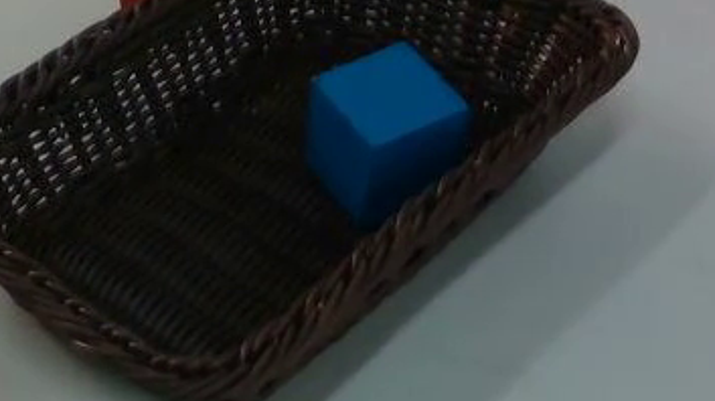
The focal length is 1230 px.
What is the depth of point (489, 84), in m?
0.603
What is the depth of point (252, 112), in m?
0.613
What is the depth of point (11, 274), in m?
0.474
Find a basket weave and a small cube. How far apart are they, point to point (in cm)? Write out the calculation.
Basket weave: pixel (130, 185), depth ~ 58.0 cm
Small cube: pixel (385, 116), depth ~ 51.7 cm
Difference in the image plane ~ 11.1 cm
Depth difference = 58.0 - 51.7 = 6.3 cm
Distance = sqrt(difference in the image plane**2 + depth difference**2) = sqrt(11.1**2 + 6.3**2) = 12.8 cm
